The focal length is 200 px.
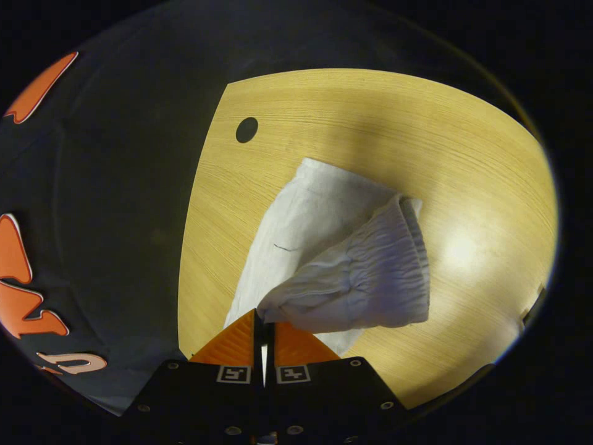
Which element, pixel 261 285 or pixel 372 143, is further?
pixel 261 285

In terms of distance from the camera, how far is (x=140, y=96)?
0.656 feet

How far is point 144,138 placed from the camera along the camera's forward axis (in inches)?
9.91

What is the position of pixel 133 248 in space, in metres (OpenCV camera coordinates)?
(-0.346, 0.064, 0.316)

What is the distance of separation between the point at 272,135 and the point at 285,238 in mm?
182

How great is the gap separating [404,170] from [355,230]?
0.303ft

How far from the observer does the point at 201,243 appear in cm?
39.5

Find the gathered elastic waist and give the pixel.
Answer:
(376, 272)

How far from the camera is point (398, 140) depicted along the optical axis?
184mm

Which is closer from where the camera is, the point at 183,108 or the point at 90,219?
the point at 90,219

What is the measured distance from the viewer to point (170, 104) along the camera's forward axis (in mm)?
261

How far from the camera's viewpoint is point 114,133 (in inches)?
7.75

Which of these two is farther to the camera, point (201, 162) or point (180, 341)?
point (180, 341)

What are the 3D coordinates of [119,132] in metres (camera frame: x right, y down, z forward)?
(-0.297, -0.189, 0.204)

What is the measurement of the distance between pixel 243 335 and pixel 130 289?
1.485 ft

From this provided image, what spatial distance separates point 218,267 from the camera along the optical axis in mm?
360

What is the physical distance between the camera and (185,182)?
390mm

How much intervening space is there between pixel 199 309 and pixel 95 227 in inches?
13.50
